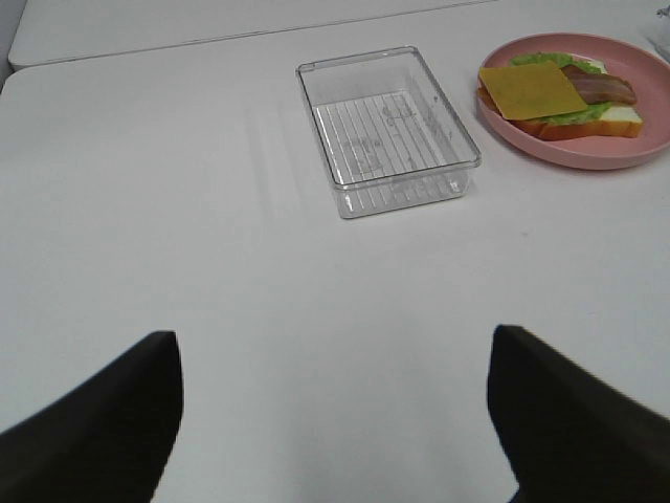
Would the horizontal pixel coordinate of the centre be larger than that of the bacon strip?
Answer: no
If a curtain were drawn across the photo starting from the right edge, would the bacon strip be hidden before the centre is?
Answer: yes
